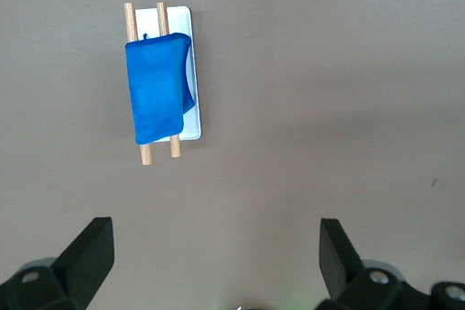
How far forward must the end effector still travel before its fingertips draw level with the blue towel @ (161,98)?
approximately 0.369 metres

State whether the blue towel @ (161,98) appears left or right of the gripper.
left

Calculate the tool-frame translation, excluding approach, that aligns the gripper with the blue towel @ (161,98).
0.105 metres to the left, then 0.043 metres up

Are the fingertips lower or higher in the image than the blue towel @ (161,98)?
lower

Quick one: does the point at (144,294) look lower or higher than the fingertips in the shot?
lower

